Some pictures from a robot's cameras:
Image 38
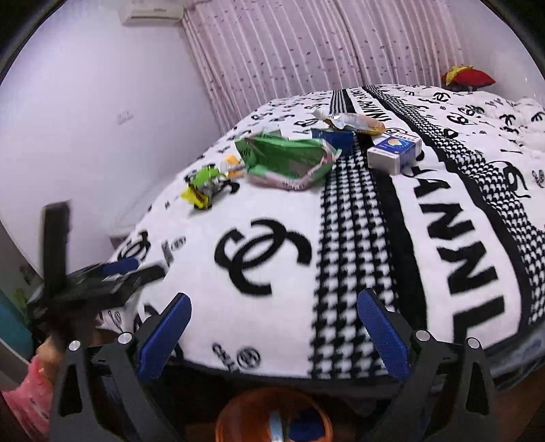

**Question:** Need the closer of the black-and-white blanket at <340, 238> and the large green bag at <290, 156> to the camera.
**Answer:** The black-and-white blanket.

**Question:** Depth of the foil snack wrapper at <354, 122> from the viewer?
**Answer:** About 32.9 cm.

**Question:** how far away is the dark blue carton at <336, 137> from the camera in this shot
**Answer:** About 33.5 cm.

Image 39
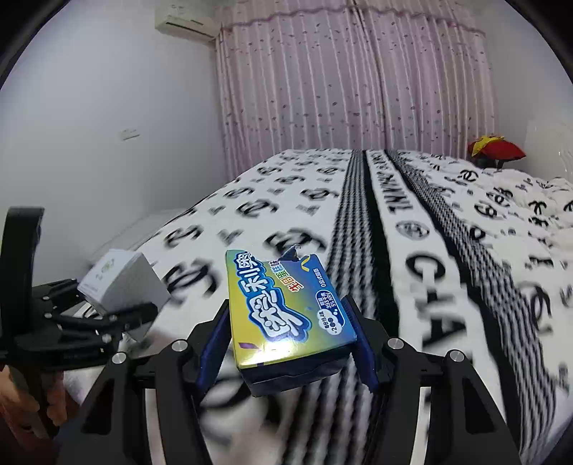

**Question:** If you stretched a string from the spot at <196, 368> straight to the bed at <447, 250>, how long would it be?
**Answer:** About 41.4 cm.

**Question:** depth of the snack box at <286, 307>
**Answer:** About 10.3 cm.

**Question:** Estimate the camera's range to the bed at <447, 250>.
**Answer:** About 32.4 cm.

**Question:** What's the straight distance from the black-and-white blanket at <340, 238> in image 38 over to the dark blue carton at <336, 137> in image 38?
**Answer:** About 21.8 cm.

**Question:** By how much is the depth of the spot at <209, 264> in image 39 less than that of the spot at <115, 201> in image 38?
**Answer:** 82.2 cm.

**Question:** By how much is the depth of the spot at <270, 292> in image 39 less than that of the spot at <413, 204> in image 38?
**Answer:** 10.7 cm.

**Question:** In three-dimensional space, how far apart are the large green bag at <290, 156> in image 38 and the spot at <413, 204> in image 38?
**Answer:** About 19.4 cm.

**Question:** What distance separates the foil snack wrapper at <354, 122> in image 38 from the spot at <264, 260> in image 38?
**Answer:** About 30.3 cm.

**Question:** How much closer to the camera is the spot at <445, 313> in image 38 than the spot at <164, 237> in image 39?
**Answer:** 37.4 cm.

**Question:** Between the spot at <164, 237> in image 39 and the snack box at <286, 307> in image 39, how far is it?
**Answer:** About 51.4 cm.

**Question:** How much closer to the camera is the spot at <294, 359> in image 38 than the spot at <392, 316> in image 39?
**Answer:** 6.1 cm.

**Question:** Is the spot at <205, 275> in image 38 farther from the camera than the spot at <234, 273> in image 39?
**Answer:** Yep.

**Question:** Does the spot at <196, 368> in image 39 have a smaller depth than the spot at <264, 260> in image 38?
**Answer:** Yep.

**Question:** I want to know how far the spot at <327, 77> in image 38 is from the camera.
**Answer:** About 166.5 cm.

